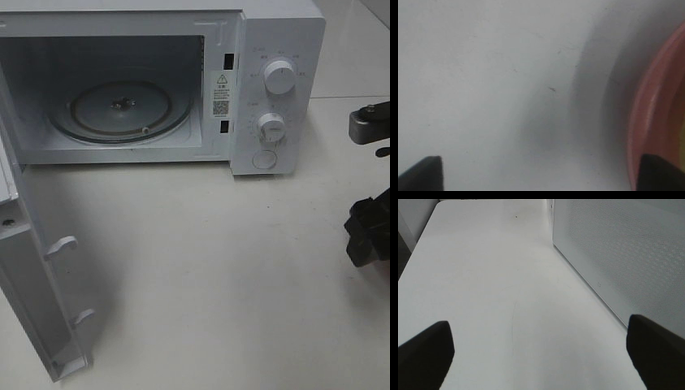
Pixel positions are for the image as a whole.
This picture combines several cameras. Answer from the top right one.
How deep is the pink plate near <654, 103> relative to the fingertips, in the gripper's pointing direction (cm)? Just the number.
9.7

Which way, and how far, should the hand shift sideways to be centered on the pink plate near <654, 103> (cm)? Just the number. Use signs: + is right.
8.0

